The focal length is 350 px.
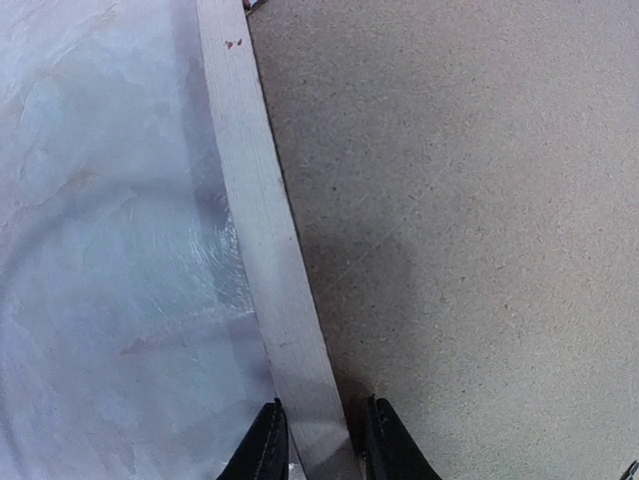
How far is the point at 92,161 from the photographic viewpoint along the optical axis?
0.349ft

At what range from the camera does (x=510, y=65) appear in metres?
0.108

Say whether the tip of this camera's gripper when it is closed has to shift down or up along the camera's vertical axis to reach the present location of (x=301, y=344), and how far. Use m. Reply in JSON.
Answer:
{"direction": "up", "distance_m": 0.024}

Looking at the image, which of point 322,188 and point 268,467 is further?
point 322,188

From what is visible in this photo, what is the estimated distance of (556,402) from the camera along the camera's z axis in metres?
0.100

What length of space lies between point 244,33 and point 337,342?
9.8 centimetres

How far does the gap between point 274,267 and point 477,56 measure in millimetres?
103

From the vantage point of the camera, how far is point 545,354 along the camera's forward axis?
0.332 feet

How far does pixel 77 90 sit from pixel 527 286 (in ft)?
0.593

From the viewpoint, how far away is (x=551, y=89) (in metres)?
0.109

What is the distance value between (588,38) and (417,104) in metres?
0.109

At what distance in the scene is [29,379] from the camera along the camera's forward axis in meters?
0.099

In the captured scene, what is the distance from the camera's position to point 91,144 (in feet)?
0.351

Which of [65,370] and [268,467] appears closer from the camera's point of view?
[268,467]

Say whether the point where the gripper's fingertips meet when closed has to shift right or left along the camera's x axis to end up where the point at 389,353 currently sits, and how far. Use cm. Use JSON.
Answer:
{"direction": "right", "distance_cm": 1.9}

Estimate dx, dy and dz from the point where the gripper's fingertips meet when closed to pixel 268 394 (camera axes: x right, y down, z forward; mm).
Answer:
(-18, -2, 11)

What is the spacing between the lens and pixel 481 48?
10.8 cm

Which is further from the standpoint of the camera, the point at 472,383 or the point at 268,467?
the point at 472,383

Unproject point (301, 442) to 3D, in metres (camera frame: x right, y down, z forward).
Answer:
(-0.005, 0.056, 0.087)

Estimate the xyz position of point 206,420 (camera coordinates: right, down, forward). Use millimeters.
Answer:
(-38, 60, 103)

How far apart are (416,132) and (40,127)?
14.4 centimetres

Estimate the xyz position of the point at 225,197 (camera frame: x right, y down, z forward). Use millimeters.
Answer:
(-30, -14, 109)

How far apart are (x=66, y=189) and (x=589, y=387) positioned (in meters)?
0.212

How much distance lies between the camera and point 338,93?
4.15 inches

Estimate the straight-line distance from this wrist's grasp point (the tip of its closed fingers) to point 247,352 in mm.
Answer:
31
